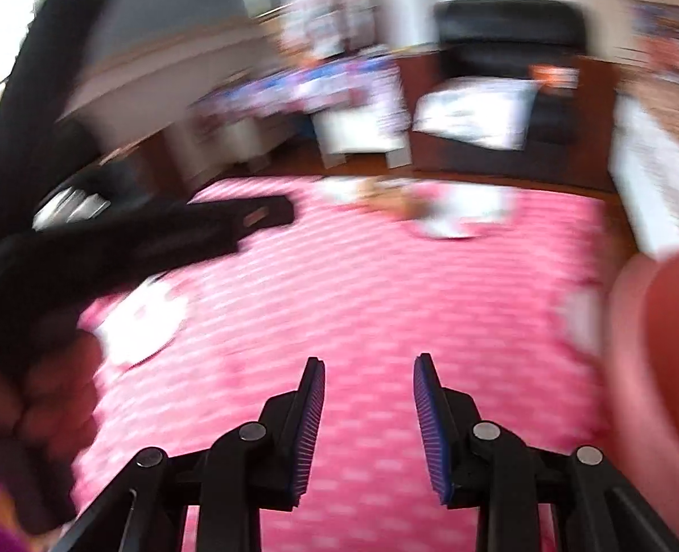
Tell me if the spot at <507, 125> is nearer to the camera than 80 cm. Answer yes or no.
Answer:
no
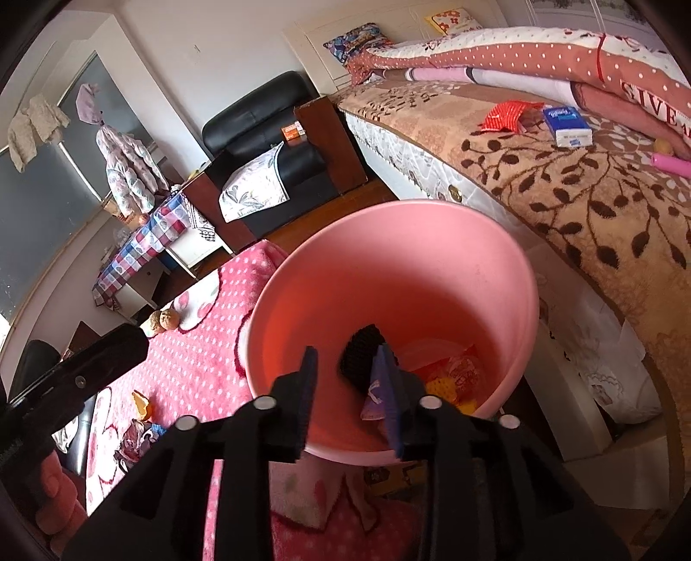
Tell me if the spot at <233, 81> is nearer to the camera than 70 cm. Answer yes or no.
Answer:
no
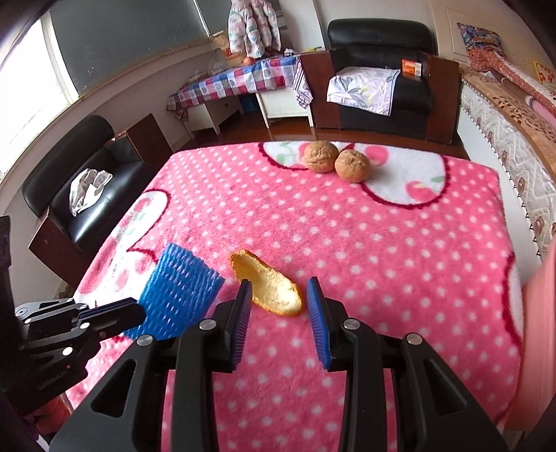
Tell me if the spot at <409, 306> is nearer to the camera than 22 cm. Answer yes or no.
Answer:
yes
